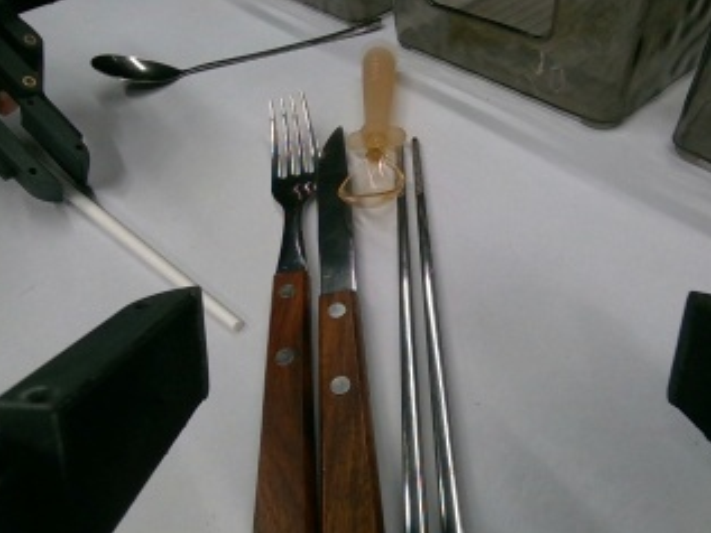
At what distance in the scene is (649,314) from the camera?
0.476 feet

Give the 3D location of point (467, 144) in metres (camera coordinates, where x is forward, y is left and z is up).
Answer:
(0.217, -0.051, 0.055)

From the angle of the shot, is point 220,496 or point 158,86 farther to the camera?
point 158,86

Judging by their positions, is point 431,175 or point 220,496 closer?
point 220,496

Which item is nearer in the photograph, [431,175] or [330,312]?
[330,312]

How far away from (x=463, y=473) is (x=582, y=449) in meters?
0.032

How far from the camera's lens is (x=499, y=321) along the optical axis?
0.155 metres

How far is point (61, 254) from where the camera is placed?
224 millimetres

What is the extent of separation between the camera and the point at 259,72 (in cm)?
30.4

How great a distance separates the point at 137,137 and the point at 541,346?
24.3cm

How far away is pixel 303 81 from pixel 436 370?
0.668 feet

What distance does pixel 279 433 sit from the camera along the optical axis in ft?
0.445

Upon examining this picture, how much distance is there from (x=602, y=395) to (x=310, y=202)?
0.439 feet

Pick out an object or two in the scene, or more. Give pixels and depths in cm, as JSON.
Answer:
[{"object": "wooden-handled fork", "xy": [288, 276], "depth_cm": 17.3}]

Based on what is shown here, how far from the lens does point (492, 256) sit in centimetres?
17.3

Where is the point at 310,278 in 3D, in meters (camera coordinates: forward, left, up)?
(0.179, 0.016, -0.004)

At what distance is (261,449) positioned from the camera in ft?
0.441

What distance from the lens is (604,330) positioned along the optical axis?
14.5 cm
